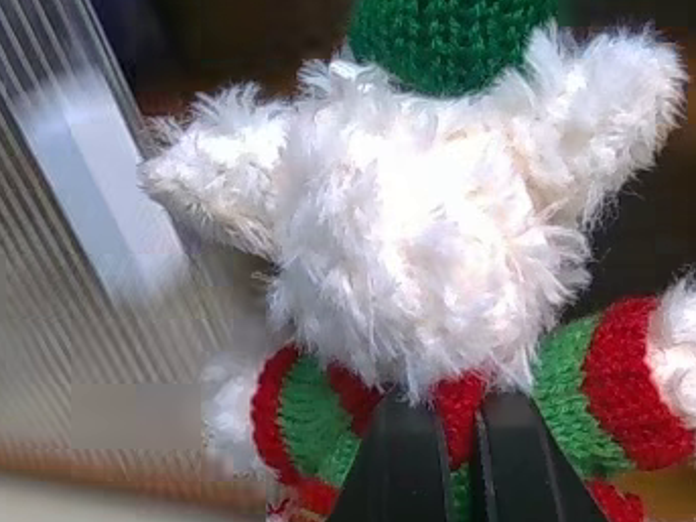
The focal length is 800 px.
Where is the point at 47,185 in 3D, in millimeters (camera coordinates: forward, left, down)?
(279, 101, -25)

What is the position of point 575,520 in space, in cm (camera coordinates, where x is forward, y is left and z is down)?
(7.5, -2.2, 2.5)

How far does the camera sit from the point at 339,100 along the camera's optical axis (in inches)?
4.38

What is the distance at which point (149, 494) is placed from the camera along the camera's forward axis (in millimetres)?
379

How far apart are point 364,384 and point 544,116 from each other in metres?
0.044

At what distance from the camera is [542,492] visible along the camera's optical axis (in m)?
0.078

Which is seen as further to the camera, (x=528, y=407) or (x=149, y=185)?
(x=149, y=185)

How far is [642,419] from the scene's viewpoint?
99mm

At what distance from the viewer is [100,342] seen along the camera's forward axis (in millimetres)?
319

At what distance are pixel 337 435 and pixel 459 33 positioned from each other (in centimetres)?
5.9

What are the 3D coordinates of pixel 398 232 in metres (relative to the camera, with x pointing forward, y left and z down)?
(0.101, -0.006, -0.003)

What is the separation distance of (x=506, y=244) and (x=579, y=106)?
0.021 meters

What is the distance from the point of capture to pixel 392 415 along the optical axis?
9.8cm

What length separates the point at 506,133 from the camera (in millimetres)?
107

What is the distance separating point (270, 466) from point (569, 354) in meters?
0.052

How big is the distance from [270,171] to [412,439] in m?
0.046

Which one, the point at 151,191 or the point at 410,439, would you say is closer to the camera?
the point at 410,439

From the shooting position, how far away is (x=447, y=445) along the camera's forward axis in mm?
91

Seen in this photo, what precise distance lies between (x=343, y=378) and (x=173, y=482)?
262mm

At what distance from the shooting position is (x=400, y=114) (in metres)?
0.108
